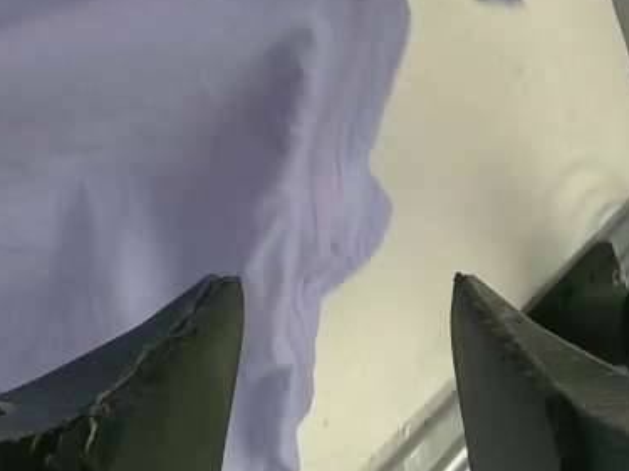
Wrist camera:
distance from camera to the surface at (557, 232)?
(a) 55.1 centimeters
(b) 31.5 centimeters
(a) 55.1 centimeters
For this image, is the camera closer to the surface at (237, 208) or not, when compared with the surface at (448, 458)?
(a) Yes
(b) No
(a) Yes
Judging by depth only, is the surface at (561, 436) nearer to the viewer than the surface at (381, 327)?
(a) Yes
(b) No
(a) Yes
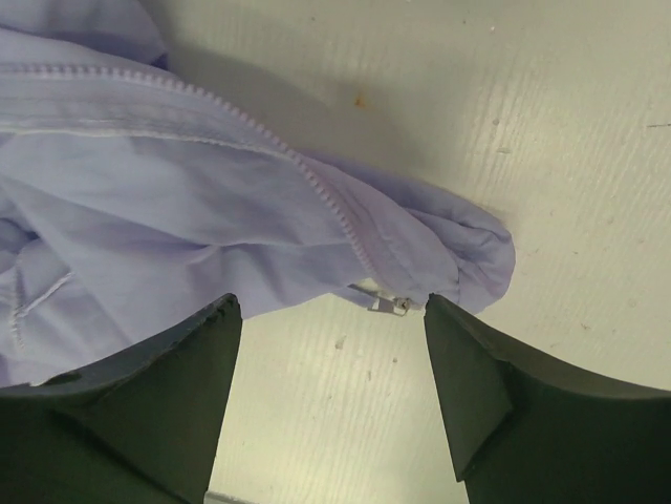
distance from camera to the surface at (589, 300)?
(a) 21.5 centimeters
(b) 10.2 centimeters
(a) 21.5 centimeters
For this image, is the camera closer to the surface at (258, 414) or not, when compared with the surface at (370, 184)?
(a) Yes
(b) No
(b) No
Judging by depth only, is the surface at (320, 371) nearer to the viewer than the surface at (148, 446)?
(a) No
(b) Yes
(a) No
